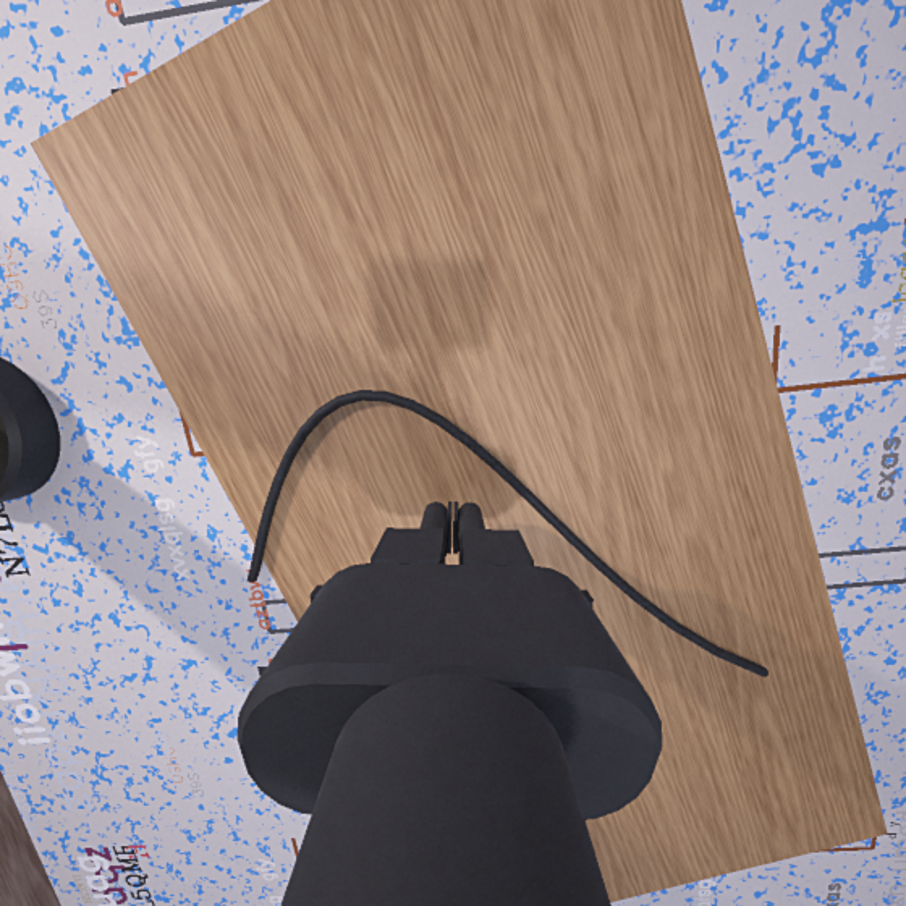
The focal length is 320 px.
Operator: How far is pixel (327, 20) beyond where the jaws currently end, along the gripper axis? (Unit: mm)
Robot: 23 mm
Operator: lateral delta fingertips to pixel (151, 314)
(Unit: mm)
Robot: left 166 mm
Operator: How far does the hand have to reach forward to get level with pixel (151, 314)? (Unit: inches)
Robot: 1.0 in
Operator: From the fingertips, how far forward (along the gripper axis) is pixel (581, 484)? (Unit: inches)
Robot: 0.8 in
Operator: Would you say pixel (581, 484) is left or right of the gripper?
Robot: right
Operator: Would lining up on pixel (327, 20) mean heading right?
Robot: no
